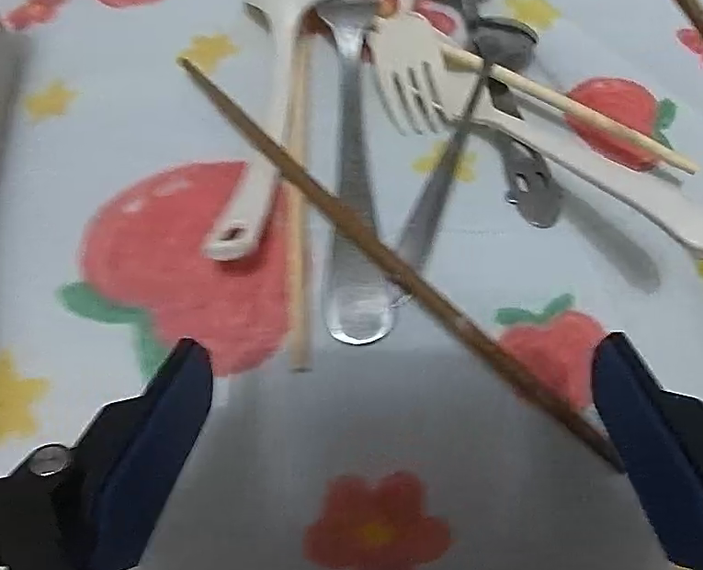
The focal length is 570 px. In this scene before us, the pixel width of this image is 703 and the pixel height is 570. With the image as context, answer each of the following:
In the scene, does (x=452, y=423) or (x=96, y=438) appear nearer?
(x=96, y=438)

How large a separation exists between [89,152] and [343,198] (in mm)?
100

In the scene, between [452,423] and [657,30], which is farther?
[657,30]

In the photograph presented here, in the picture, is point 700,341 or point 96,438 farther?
point 700,341

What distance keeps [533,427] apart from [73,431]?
5.16 inches

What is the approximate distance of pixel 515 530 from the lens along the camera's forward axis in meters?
0.14

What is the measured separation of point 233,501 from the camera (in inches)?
5.58

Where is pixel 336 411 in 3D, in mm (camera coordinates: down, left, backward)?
(35, 4, -153)

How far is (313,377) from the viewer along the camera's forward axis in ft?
0.52

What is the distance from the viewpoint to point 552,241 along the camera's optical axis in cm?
17.5

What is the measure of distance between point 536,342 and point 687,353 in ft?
0.17

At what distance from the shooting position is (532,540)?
5.30 inches

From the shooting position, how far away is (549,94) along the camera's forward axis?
18.6 cm

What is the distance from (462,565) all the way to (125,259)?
13.5cm

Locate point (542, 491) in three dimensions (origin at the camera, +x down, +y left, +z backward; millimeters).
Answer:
(58, -50, -141)

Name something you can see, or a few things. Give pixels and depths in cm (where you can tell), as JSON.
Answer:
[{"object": "white cloth", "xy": [387, 532], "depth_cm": 13.8}, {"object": "chopstick", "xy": [680, 0]}]

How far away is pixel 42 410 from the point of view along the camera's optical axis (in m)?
0.15

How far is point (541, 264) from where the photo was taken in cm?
17.1
